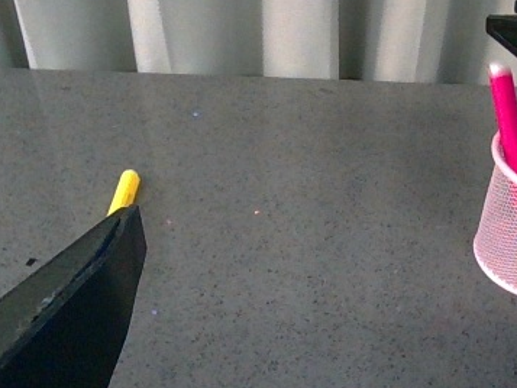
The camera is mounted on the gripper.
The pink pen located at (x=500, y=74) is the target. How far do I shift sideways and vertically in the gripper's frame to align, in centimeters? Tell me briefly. It's 10.5 centimetres to the right and 9.2 centimetres down.
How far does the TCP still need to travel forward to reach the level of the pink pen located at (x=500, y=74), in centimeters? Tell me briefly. Around 24.4 centimetres to go.
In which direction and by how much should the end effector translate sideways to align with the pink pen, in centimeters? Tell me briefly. Maybe 10.5 centimetres to the right.
